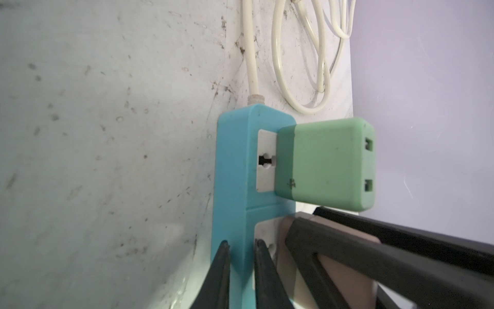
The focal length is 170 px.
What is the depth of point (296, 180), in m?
0.097
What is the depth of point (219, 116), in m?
0.118
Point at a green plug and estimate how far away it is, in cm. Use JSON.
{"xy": [325, 151], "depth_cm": 8.8}
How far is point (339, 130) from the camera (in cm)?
8.4
